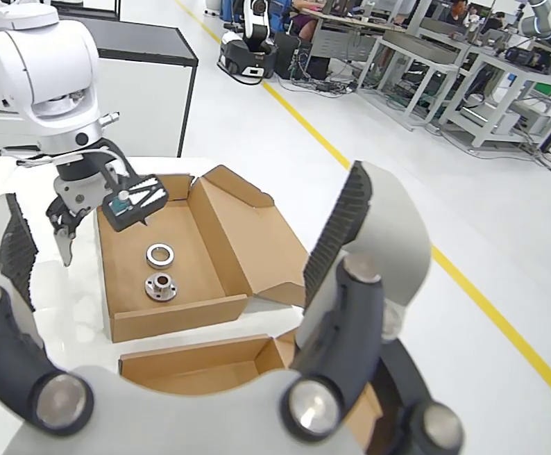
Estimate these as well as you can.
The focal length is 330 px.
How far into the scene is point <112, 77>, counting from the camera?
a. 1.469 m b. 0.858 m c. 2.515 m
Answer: b
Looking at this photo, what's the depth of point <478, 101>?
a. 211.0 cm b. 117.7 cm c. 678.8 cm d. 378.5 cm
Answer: d
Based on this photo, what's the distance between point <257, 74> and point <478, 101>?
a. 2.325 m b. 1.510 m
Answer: a
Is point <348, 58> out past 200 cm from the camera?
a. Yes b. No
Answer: a
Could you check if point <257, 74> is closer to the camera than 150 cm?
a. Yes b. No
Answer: b
